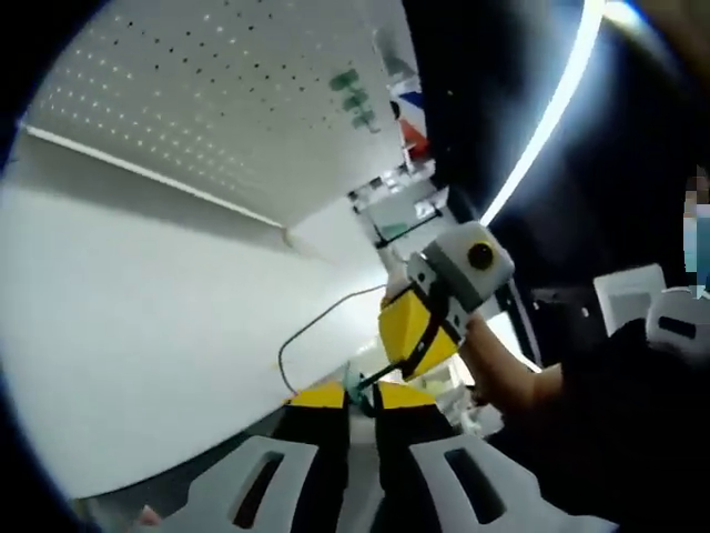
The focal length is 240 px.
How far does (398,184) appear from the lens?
4832mm

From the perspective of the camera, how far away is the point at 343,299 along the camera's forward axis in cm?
77.4

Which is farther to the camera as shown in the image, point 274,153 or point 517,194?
point 517,194

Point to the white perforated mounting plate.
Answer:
(223,88)

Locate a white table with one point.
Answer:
[133, 312]

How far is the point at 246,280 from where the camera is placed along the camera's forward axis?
0.387 metres

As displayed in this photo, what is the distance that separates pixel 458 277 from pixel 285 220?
489mm

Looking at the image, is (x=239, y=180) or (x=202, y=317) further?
(x=239, y=180)

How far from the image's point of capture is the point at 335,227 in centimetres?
115.5

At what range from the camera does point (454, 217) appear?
5210 millimetres

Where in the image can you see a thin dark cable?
[303, 330]

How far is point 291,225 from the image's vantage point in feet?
2.050

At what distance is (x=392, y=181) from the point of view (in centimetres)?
464.6

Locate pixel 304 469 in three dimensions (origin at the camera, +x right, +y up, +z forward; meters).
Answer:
(-0.014, -0.052, 0.044)

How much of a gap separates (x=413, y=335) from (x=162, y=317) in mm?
270

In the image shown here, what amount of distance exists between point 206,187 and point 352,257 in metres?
0.881

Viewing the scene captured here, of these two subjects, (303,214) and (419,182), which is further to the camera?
(419,182)

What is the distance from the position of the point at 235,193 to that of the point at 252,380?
0.334 m

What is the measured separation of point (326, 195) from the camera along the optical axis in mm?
562

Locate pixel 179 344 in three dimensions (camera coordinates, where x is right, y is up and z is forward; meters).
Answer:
(-0.210, -0.086, 0.207)
